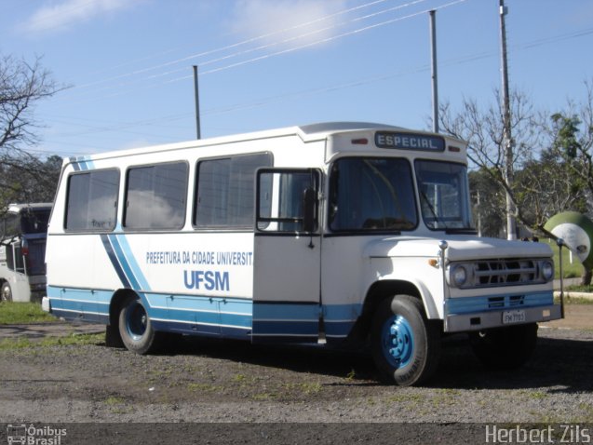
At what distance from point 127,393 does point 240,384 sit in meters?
1.32

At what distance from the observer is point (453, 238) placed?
10015mm

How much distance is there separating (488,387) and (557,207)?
1668cm

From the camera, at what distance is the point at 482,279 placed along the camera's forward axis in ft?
30.0

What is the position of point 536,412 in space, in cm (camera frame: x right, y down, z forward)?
(221, 175, 779)

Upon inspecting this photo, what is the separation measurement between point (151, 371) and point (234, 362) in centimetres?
126

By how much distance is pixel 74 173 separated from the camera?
46.1 feet

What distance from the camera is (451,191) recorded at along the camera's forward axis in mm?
10858

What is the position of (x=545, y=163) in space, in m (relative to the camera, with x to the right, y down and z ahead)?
(7.21, -1.71, 24.54)

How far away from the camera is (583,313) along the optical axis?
55.7 feet

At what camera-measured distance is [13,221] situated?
25817 millimetres

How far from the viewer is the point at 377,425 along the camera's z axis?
7.53 meters

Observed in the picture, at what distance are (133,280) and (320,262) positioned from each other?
147 inches

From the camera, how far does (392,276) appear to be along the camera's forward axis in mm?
9429

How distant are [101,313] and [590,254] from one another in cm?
1400

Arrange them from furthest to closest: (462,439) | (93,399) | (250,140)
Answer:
(250,140) → (93,399) → (462,439)

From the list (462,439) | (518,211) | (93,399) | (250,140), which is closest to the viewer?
(462,439)

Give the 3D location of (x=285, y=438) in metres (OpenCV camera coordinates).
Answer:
(-0.09, 1.83, 7.16)

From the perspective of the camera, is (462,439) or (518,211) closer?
(462,439)

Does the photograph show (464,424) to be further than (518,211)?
No

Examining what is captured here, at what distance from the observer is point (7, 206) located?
21.5 meters

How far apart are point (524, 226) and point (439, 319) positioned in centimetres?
1515

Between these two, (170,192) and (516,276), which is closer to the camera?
(516,276)
